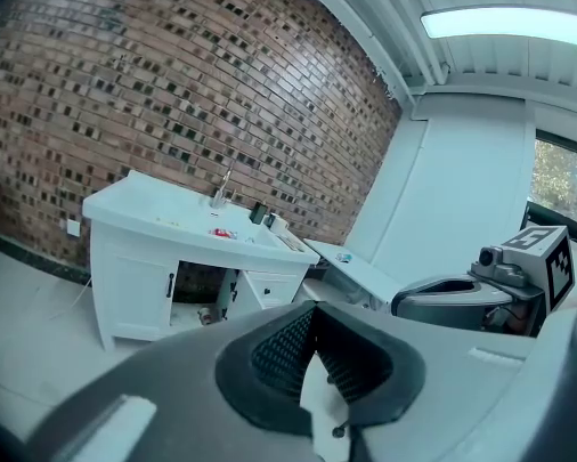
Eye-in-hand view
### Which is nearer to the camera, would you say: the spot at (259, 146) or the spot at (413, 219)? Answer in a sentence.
Checking the spot at (259, 146) against the spot at (413, 219), the one with less depth is the spot at (259, 146).

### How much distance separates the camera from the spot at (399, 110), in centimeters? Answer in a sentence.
The estimated depth of the spot at (399, 110) from the camera is 149.8 cm.

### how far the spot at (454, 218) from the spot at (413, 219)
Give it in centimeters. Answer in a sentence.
The segment joining the spot at (454, 218) and the spot at (413, 219) has a length of 36.6 cm.

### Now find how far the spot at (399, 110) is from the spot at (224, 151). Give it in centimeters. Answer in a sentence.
The Euclidean distance from the spot at (224, 151) to the spot at (399, 110) measures 201.4 cm.

